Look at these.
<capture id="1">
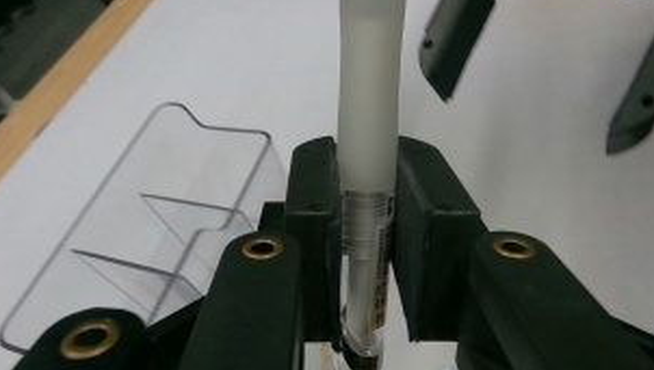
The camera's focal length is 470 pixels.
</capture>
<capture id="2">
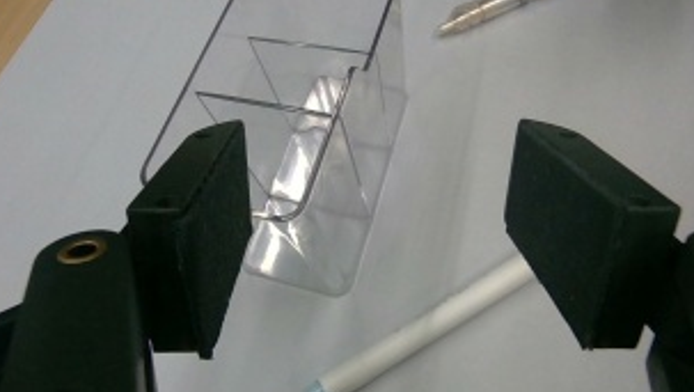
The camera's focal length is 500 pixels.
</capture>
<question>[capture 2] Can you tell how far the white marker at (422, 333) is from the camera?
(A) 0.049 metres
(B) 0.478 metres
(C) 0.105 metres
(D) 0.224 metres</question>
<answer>(D)</answer>
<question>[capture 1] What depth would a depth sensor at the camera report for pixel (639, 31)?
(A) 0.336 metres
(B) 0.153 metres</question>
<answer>(A)</answer>
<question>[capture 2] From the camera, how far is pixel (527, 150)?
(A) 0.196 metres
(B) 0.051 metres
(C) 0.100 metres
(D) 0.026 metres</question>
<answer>(C)</answer>
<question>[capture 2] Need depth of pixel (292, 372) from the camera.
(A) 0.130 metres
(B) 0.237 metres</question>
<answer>(B)</answer>
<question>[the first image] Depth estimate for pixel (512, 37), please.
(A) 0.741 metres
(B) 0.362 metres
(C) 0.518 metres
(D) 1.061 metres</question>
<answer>(B)</answer>
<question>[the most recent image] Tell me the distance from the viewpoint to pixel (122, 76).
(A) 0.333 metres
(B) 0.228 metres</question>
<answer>(A)</answer>
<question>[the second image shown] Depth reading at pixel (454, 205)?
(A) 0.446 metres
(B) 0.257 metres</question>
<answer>(B)</answer>
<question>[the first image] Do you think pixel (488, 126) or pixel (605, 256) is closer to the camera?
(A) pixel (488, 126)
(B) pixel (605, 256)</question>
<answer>(B)</answer>
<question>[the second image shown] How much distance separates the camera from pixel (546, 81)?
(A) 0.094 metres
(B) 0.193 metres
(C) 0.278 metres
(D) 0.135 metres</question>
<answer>(C)</answer>
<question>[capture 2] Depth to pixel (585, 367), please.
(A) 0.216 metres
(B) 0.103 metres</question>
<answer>(A)</answer>
